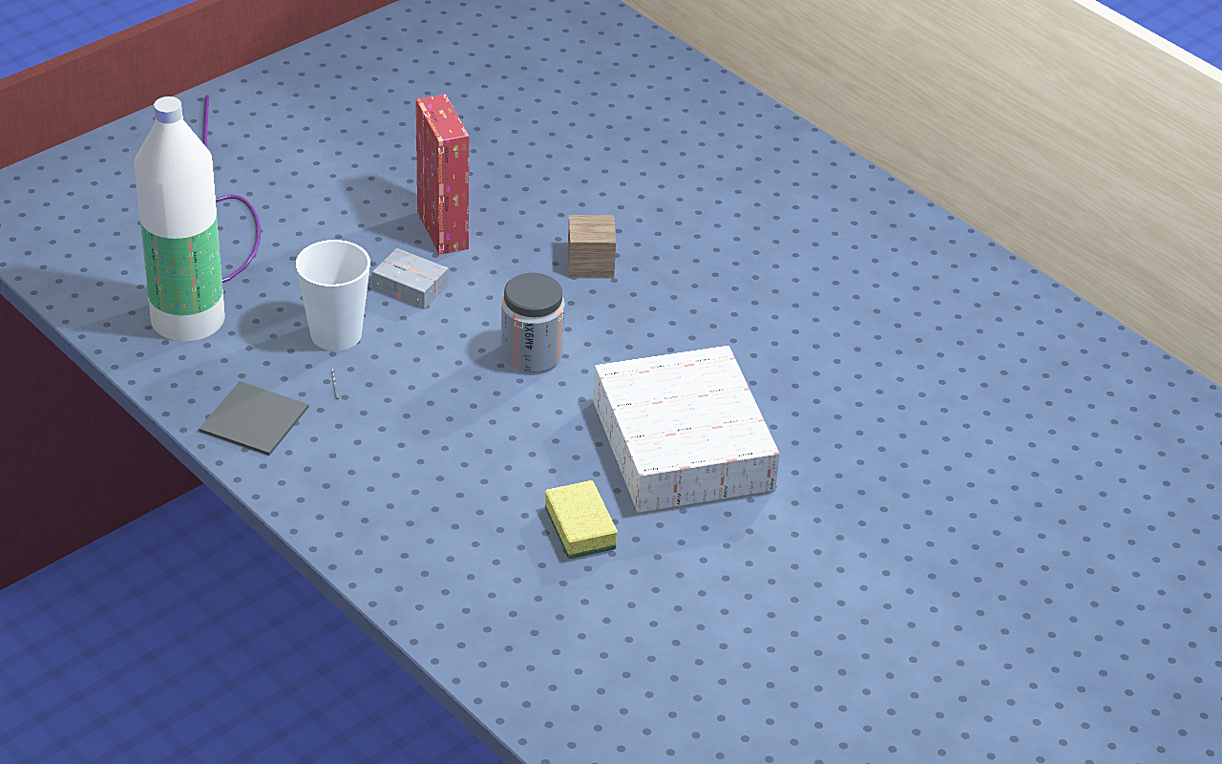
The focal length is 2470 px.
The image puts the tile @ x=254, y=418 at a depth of 2.83 metres.
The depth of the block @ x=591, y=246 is 3.03 metres.
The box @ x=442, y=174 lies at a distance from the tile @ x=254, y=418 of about 0.40 metres.
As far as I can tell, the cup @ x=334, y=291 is 2.86 metres from the camera.
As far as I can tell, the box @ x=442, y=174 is 3.00 metres from the camera.
